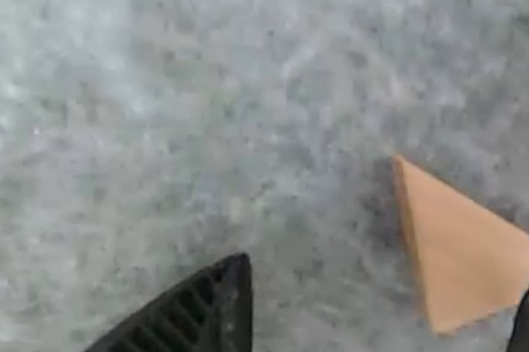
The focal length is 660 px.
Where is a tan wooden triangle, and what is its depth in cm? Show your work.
Location: (463, 249)
Edge pixels: (428, 320), (492, 214)
Size in the image = √((492 − 428)² + (320 − 214)²) = 124 px
Real size ≈ 2.4 cm
Depth = focal length × real size ÷ size in the image = 660 × 2.4 ÷ 124 = 12.8 cm
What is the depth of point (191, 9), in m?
0.110
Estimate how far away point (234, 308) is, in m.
0.112
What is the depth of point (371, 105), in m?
0.121
